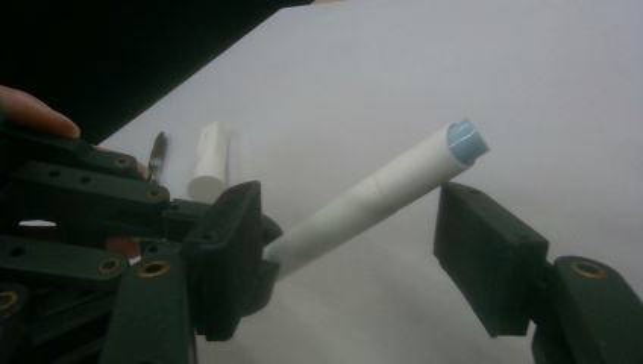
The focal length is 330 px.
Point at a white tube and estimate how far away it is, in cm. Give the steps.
Position in the image: (426, 166)
Endpoints: (274, 260), (476, 135)
Apparent size = √((476 − 274)² + (260 − 135)²) = 238 px
True size ≈ 6.9 cm
Distance = focal length × true size ÷ apparent size = 330 × 6.9 ÷ 238 = 9.6 cm
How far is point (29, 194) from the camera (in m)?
0.095
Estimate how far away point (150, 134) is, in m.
0.386
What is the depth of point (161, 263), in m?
0.065
